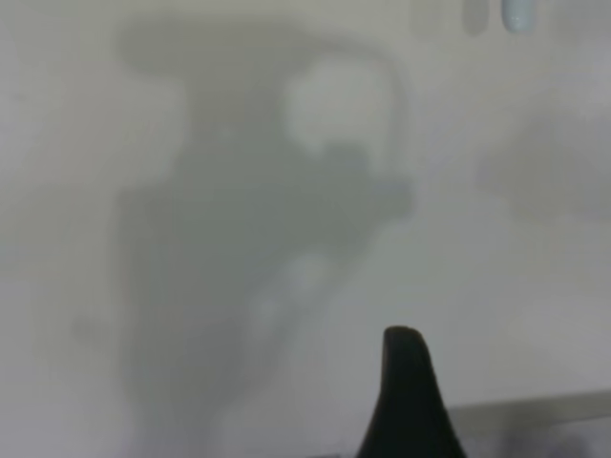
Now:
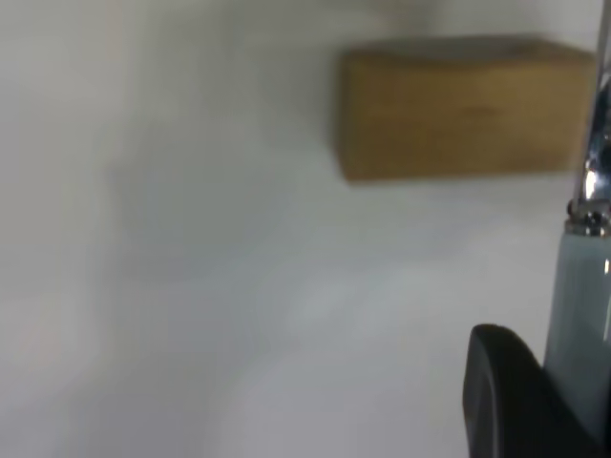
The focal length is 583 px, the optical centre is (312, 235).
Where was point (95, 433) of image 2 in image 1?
[267, 175]
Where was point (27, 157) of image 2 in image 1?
out of view
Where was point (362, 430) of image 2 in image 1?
[446, 181]
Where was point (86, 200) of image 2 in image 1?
out of view
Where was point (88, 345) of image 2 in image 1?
[270, 99]
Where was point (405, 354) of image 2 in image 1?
[476, 113]
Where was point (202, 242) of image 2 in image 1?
[349, 18]
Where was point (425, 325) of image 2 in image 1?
[489, 88]
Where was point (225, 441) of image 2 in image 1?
[353, 187]
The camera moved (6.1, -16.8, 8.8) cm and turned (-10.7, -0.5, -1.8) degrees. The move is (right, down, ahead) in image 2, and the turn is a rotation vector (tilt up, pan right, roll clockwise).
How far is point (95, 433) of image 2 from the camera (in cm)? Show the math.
In image 1: (267, 175)
Lens distortion: small
Without the rotation = (267, 175) rotated by (10.7, 0.5, 1.8) degrees = (274, 60)
Parallax in y = 60 − 433 = -373 px
Pixels from centre = 60 − 235 = -175 px
Depth = (focal length × move down − pixels from centre × move ahead) ÷ parallax = (583 × (-16.8) − (-175) × 8.8) ÷ (-373) = (-9794.4 − (-1540)) ÷ (-373) = -8254.4 ÷ (-373) = 22.1 cm
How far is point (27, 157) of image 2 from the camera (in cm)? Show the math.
In image 1: out of view, so can't triangulate
Depth by eye ≈ 17.2 cm
